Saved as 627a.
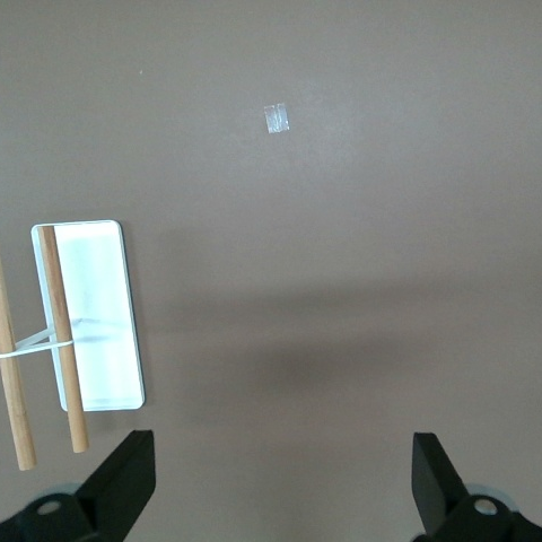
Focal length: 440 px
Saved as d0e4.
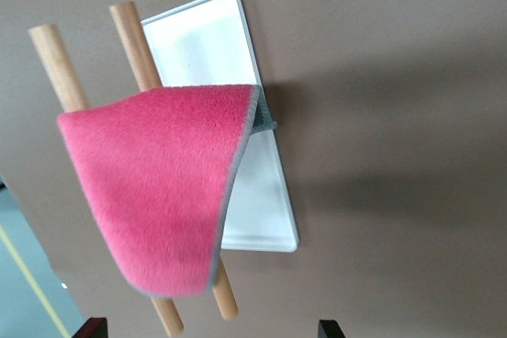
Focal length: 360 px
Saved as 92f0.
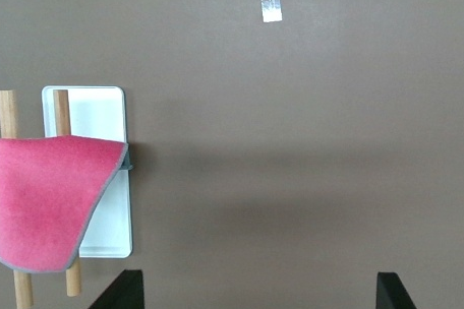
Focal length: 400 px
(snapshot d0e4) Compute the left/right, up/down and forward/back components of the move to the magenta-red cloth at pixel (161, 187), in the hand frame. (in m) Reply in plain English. It's 0.040 m to the left, 0.058 m up and 0.079 m forward.
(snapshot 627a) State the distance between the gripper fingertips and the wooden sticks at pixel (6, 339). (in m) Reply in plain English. It measures 0.373 m.
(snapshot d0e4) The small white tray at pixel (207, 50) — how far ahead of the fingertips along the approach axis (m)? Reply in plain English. Roughly 0.157 m.
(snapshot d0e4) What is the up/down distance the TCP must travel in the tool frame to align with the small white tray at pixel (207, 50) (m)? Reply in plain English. I'd say 0.171 m up.
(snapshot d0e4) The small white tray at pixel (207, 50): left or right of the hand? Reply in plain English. My answer: left.
